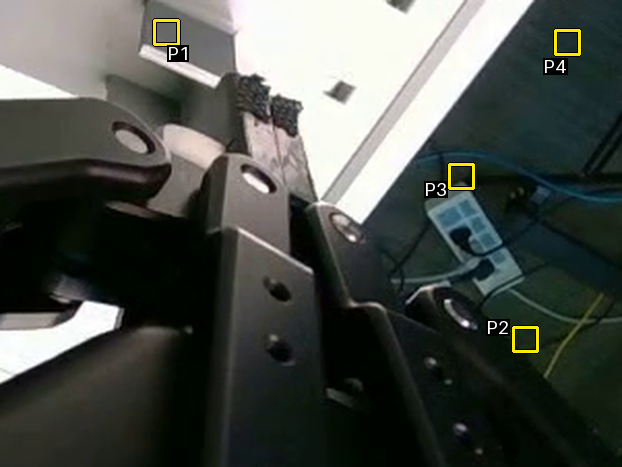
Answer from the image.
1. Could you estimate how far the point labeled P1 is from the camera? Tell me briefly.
Roughly 0.26 m.
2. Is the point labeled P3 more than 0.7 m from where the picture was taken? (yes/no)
yes
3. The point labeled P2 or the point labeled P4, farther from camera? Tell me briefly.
The point labeled P2, it's more distant.
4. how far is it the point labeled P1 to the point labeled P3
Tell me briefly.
My estimate is 1.12 m.
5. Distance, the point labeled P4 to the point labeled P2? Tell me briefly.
My estimate is 0.58 m.
